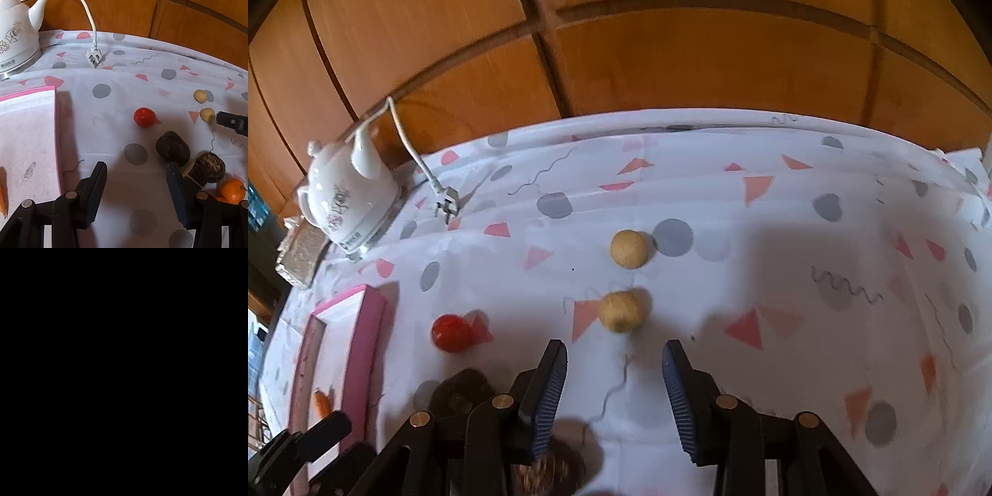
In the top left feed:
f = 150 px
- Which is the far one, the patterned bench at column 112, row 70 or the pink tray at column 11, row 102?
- the patterned bench
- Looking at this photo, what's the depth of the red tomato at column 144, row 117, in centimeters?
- 20.3 cm
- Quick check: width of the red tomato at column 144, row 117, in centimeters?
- 3.0 cm
